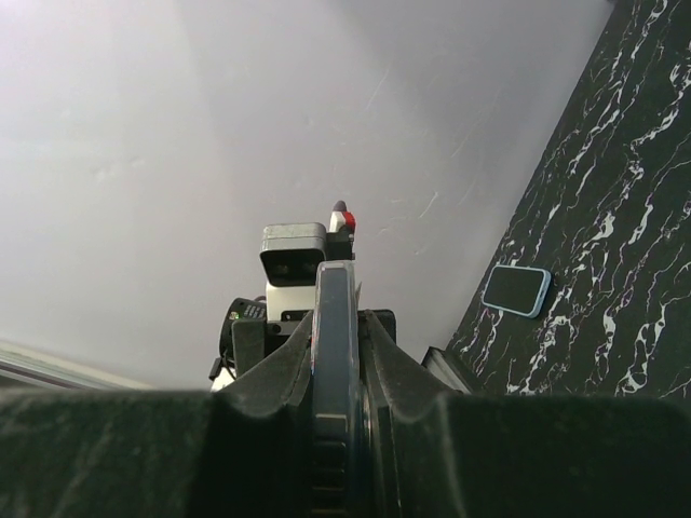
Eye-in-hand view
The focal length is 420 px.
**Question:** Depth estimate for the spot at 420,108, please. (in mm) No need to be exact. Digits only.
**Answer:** 782

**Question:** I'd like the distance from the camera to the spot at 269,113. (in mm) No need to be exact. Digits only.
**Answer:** 751

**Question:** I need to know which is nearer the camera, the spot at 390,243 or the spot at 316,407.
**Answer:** spot at 316,407

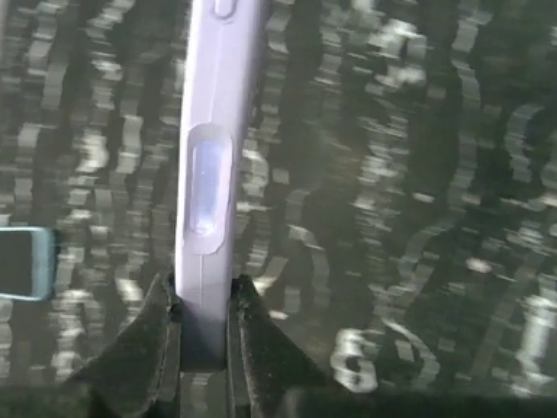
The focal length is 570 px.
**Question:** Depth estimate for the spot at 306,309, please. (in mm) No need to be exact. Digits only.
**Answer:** 379

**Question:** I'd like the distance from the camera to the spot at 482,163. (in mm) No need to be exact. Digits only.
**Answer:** 324

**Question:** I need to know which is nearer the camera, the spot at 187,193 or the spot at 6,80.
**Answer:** spot at 187,193

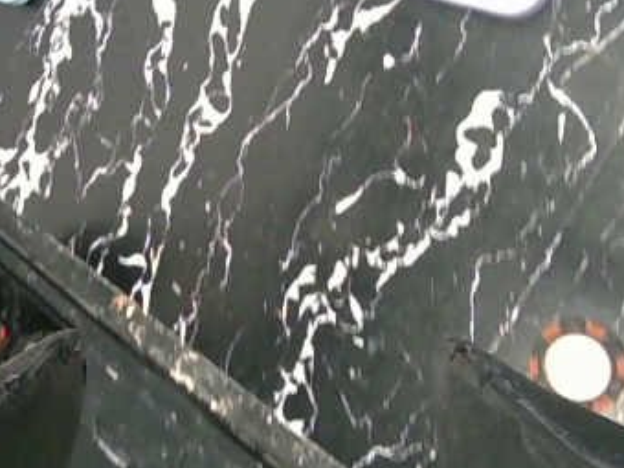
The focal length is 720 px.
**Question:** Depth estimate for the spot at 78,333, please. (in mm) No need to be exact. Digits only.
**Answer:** 477

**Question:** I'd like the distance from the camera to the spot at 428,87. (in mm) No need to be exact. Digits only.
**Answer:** 354

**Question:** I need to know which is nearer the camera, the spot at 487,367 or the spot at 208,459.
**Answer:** spot at 487,367

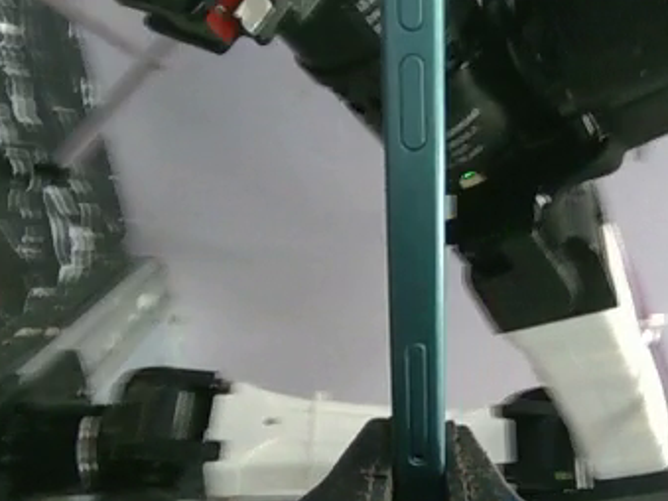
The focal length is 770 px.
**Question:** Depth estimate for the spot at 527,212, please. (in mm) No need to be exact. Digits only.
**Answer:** 280

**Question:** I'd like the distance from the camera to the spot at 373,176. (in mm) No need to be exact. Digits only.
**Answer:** 728

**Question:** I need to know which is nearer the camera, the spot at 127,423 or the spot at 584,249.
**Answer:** spot at 584,249

